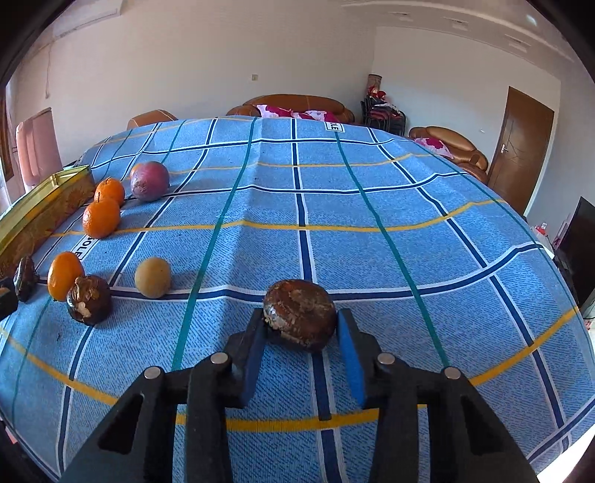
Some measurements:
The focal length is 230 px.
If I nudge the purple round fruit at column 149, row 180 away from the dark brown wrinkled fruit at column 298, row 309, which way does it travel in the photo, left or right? Left
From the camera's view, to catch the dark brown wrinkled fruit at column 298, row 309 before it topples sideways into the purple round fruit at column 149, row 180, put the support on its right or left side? Left
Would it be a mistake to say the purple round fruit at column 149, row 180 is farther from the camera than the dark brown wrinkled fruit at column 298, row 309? No
